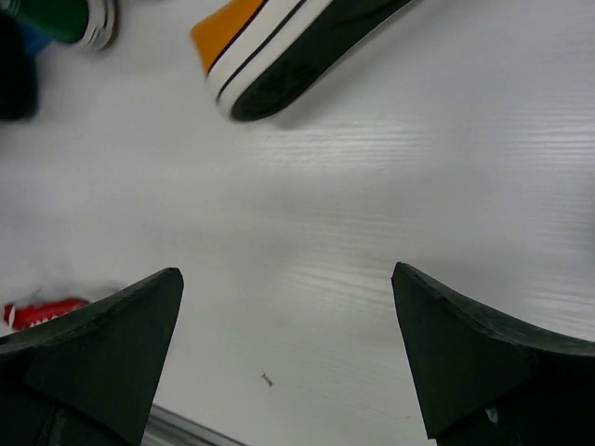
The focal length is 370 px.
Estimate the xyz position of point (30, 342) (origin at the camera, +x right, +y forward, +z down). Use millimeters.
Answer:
(-54, 73, 24)

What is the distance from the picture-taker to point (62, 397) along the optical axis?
0.07 metres

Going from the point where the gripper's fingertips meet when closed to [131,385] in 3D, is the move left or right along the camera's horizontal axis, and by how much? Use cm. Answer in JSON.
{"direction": "left", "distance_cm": 4.3}

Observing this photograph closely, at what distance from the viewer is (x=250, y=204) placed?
11.52 inches

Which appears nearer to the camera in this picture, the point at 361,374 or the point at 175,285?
the point at 175,285

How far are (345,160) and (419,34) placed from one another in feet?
0.29

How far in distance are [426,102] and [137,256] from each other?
0.972 feet

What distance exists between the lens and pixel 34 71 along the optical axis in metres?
0.40

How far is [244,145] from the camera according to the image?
0.945 ft

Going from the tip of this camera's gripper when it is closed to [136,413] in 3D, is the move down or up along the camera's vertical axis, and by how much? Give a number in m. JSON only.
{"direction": "down", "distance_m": 0.036}

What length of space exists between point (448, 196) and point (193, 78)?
8.70 inches

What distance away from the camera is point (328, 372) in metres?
0.28

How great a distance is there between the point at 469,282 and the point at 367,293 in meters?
0.07

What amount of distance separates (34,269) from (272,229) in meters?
0.36

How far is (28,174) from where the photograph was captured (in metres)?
0.43

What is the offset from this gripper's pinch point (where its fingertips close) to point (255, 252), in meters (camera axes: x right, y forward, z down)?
(-0.030, 0.147, 0.002)

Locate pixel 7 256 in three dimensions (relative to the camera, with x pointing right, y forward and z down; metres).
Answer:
(-0.385, 0.480, 0.041)

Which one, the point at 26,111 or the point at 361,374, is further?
the point at 26,111

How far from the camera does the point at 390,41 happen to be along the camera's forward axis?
0.746 ft

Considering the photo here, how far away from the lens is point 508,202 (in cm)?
20.9

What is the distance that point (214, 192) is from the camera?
30.8 centimetres

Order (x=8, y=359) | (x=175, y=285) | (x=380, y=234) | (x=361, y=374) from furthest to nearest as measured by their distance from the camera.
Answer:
(x=361, y=374) → (x=380, y=234) → (x=175, y=285) → (x=8, y=359)

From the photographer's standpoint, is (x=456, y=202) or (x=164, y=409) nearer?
(x=456, y=202)

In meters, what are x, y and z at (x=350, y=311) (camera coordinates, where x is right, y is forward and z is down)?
(0.036, 0.264, 0.062)

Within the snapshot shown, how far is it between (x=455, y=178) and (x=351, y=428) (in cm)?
19.8

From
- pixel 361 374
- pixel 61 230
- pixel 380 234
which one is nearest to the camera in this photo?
pixel 380 234

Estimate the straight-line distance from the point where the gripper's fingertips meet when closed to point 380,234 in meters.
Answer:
0.12
